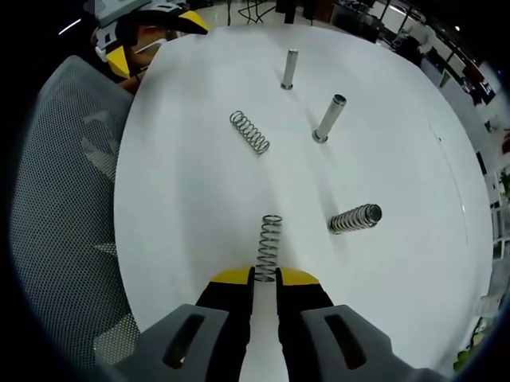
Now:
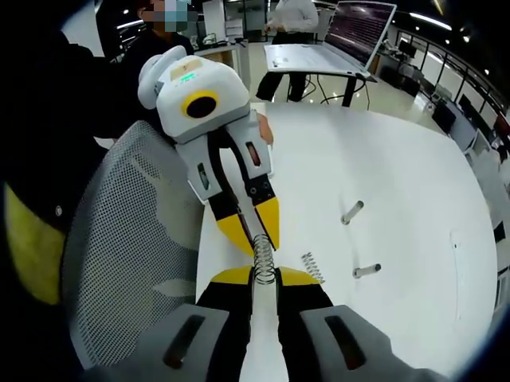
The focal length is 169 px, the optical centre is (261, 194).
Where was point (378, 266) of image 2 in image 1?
[339, 95]
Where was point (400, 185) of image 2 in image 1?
[353, 69]
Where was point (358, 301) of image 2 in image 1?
[336, 173]
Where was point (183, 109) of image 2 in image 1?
out of view
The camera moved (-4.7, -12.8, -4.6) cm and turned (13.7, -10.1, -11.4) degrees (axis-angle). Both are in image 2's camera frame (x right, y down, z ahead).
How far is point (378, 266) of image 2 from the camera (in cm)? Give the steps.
In image 1: (339, 95)
Lens distortion: too large to triangulate
Depth ≈ 15.9 cm
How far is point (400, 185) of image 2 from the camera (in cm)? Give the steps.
In image 1: (353, 69)
Lens distortion: too large to triangulate
Depth ≈ 28.4 cm
